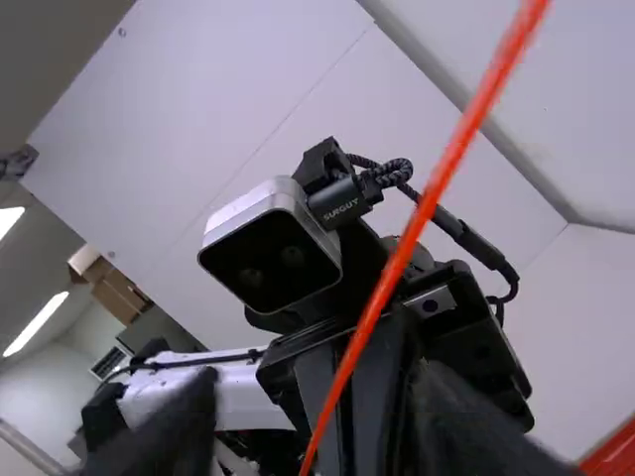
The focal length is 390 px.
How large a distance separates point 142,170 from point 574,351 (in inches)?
34.50

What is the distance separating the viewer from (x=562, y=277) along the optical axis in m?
0.745

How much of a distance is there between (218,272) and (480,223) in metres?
0.817

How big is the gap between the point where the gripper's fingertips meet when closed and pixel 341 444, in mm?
32

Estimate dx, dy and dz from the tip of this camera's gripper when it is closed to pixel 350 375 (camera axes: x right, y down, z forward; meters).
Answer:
(0.010, 0.010, 0.037)

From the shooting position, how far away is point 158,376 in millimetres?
323

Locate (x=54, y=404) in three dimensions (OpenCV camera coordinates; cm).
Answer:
(-275.1, 168.0, 400.1)

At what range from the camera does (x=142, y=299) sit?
9.493ft

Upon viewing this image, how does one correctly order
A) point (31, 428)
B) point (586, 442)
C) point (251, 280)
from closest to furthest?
1. point (251, 280)
2. point (586, 442)
3. point (31, 428)

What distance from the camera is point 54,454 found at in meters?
3.628

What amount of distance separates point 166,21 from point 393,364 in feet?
2.965

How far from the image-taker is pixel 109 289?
289.5 centimetres

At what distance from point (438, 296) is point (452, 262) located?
1.5 centimetres

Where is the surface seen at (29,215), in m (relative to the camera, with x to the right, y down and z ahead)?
(-2.239, -0.208, 2.978)

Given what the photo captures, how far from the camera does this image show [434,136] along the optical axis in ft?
2.714

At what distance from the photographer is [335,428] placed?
0.393ft

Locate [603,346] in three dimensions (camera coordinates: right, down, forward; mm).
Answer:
(417, 152, 563)

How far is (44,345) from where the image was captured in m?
4.439

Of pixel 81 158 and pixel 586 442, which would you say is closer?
pixel 586 442

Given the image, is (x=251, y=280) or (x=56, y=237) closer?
(x=251, y=280)

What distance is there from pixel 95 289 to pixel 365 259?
3238mm

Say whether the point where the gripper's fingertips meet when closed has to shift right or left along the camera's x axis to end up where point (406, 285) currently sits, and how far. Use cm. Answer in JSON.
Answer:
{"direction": "right", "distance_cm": 3.6}

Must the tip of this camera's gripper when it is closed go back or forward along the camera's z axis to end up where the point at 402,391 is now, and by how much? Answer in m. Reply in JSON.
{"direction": "back", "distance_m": 0.017}

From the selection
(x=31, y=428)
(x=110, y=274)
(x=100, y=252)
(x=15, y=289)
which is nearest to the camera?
(x=100, y=252)

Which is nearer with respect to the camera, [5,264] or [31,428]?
[5,264]

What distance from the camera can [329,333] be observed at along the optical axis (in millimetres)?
156

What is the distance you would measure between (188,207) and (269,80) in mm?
322
